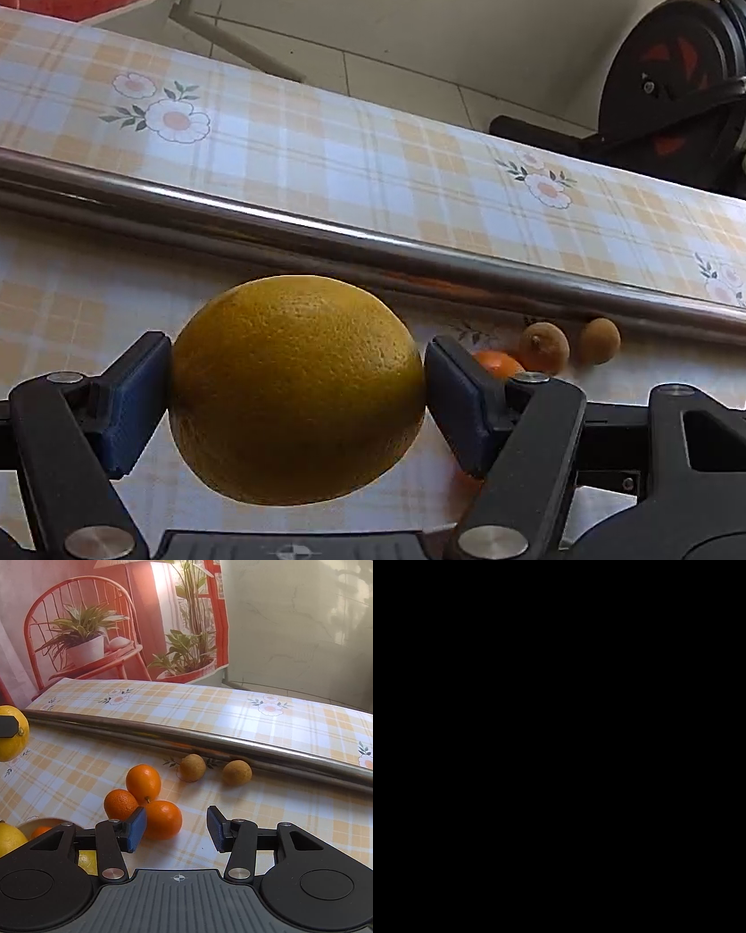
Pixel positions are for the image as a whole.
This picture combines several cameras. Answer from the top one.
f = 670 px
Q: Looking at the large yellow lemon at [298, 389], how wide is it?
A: 5.0 centimeters
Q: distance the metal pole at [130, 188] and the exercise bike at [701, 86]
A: 120.0 centimeters
